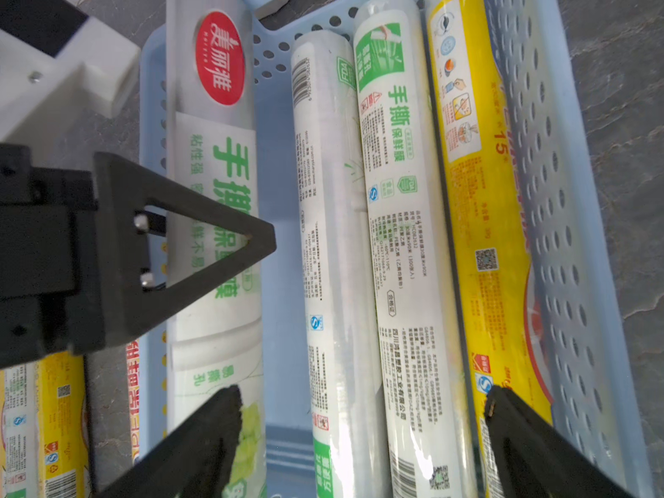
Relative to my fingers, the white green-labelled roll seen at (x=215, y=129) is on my left.
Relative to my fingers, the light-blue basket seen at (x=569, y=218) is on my right.
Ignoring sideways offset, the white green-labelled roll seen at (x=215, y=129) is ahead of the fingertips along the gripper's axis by 3.7 in.
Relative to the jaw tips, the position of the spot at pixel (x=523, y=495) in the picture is lower.
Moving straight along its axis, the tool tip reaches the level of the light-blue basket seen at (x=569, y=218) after 1.6 in.
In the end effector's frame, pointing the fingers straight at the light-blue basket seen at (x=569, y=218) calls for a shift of 3.1 in to the right and 1.9 in up.
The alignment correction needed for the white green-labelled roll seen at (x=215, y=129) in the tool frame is 3.0 in to the left and 2.8 in up.
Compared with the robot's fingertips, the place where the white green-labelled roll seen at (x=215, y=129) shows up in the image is higher.
